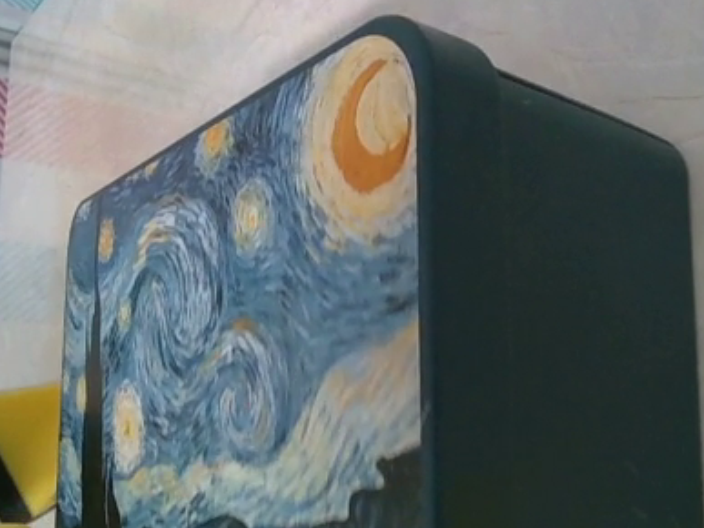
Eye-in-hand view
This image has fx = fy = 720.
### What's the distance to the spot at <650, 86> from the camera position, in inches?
6.2 inches.

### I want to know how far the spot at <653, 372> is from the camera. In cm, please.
That's 13.0 centimeters.

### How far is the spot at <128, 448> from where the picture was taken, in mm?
The depth is 182 millimeters.

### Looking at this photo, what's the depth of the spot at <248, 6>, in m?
About 0.318 meters from the camera.

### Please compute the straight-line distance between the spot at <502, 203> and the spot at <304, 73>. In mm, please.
They're about 44 millimeters apart.

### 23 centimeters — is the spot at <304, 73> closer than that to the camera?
Yes.

